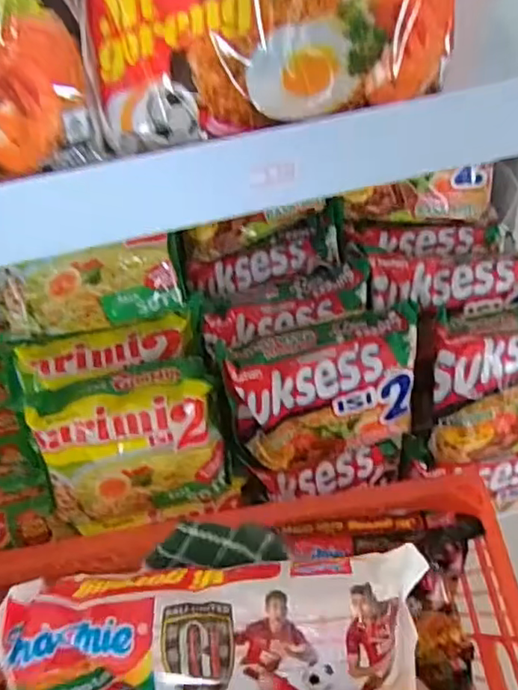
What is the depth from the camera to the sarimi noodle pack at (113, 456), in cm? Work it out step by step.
Edges: (45, 466), (220, 422)
True span parallel to the image plane ≈ 13.4 cm
Apparent span = √((220 - 45)² + (466 - 422)²) = 180 px
Focal length ≈ 590 px
Distance from the camera = focal length · true span / apparent span = 590 · 13.4 / 180 = 43.9 cm
